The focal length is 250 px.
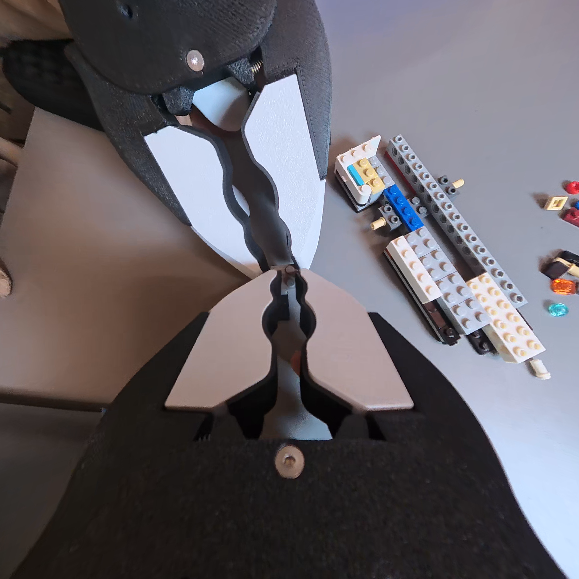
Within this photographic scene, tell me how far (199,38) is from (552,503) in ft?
0.850

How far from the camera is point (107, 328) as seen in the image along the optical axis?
17.1 cm

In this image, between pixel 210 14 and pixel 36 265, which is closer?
pixel 210 14

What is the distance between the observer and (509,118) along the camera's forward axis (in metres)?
0.174

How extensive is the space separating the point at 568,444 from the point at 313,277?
162mm

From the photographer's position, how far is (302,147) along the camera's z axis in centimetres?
10.7

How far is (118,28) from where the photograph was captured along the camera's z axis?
0.083 metres

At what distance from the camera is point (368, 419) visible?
0.062 metres

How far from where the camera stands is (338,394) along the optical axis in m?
0.066

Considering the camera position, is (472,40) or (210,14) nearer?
(210,14)

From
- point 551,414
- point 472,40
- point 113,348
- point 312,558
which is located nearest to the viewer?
point 312,558

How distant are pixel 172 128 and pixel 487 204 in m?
0.189

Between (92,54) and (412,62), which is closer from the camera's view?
(92,54)

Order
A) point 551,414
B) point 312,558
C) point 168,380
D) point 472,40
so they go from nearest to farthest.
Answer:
point 312,558, point 168,380, point 551,414, point 472,40

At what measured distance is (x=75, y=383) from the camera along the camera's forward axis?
0.539 ft

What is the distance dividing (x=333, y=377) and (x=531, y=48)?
0.951 ft

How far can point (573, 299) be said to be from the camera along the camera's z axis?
0.477ft

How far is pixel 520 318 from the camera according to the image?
133 mm

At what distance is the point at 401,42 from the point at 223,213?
0.708ft

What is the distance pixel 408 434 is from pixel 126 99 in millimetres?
147

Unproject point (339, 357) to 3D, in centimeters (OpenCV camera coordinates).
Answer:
(1.6, 2.1, 7.7)

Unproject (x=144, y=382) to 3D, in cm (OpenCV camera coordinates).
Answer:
(-4.1, 2.6, 7.0)

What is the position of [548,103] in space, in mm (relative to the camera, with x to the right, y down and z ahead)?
(183, -131, 173)
